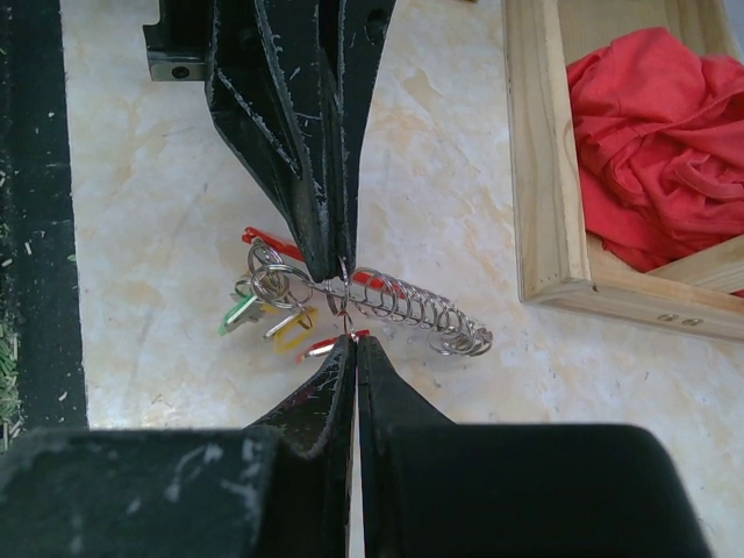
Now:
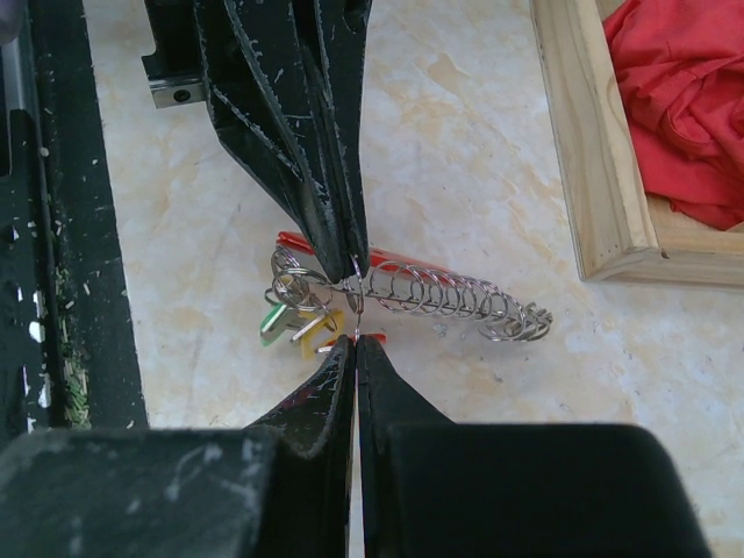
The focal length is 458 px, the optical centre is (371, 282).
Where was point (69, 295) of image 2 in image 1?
[7, 253]
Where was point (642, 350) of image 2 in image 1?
[564, 371]
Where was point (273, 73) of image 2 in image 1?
[290, 70]
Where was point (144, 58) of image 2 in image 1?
[146, 27]
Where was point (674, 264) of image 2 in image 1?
[601, 297]
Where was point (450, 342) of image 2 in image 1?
[397, 345]
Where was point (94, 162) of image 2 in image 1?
[50, 115]
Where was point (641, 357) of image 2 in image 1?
[563, 377]
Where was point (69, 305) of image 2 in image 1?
[6, 263]
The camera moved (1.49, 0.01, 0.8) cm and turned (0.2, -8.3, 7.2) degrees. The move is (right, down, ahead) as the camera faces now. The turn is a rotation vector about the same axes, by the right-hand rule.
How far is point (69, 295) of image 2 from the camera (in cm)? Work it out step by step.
In image 1: (7, 253)
Lens distortion: small
Corrected for the turn = (7, 253) rotated by (-0.2, 8.3, -7.2) degrees = (104, 295)
Parallax in x = 104 - 69 = 35 px
Pixels from centre = 104 - 371 = -267 px
Depth = (focal length * move right - pixels from centre * move ahead) / parallax = (458 * 1.49 - (-267) * 0.8) / 35 = (682.42 - (-213.6)) / 35 = 896.02 / 35 = 25.6 cm
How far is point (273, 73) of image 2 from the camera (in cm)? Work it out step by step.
In image 1: (290, 70)
Lens distortion: small
Corrected for the turn = (290, 70) rotated by (-0.2, 8.3, -7.2) degrees = (332, 83)
Parallax in x = 332 - 273 = 59 px
Pixels from centre = 332 - 371 = -39 px
Depth = (focal length * move right - pixels from centre * move ahead) / parallax = (458 * 1.49 - (-39) * 0.8) / 59 = (682.42 - (-31.2)) / 59 = 713.62 / 59 = 12.1 cm
